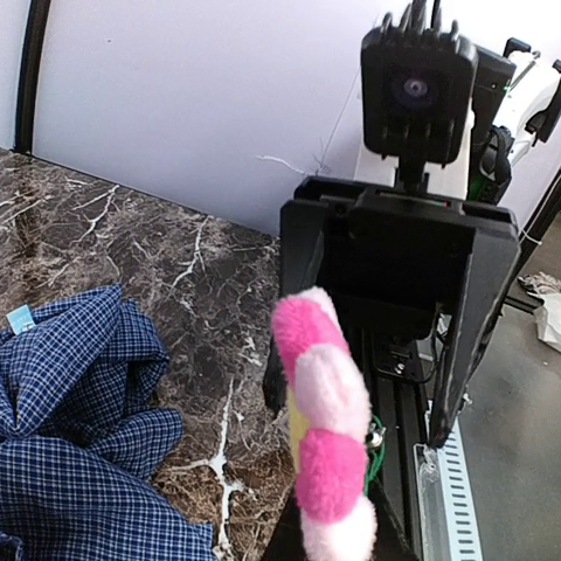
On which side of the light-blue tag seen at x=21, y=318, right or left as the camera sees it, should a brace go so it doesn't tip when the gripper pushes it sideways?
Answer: left
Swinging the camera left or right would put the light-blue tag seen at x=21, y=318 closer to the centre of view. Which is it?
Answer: left
